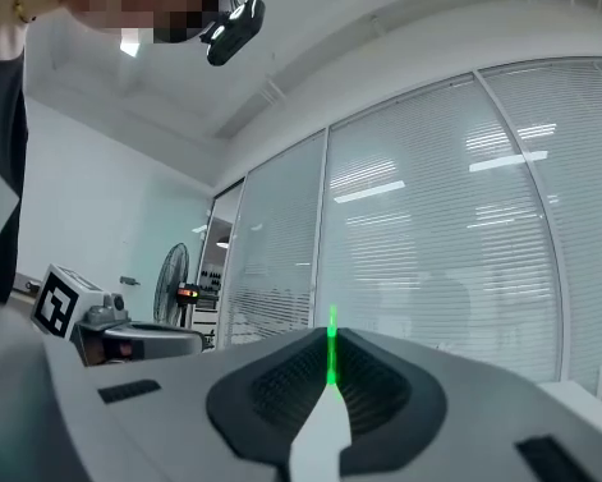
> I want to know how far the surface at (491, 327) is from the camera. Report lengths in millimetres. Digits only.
448
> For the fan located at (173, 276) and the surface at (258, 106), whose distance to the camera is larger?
surface at (258, 106)
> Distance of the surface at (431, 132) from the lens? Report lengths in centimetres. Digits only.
78.0
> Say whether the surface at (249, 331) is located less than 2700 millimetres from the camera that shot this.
Yes.
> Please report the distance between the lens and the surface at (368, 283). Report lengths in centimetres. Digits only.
82.5
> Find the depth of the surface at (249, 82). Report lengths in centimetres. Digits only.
189.8
